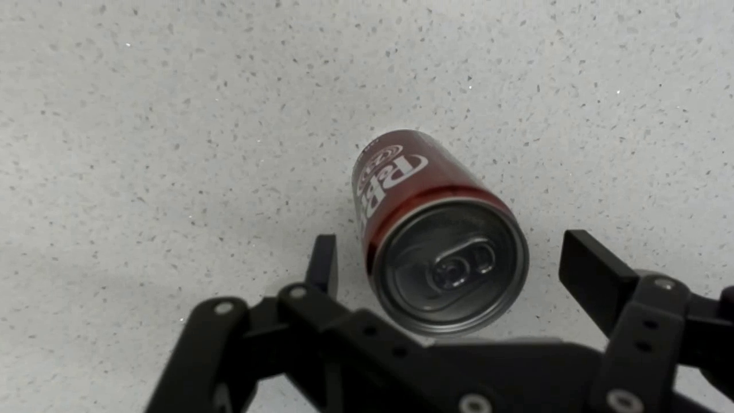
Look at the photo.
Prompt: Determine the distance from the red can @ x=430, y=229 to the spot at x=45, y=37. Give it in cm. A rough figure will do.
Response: Roughly 20 cm in a straight line.

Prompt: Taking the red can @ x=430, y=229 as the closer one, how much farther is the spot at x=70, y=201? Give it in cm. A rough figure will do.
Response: Just about 9 cm.

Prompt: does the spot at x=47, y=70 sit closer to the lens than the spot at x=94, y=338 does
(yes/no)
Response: Yes.

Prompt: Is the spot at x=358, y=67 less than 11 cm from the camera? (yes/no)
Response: No.

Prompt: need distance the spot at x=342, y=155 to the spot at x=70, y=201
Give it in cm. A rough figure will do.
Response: roughly 15 cm

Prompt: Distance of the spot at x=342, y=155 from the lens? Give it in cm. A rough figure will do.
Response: 23 cm, roughly.

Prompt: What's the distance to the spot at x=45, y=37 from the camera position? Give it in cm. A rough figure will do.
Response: About 20 cm.

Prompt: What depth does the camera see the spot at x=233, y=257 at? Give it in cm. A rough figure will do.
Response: Its depth is about 25 cm.

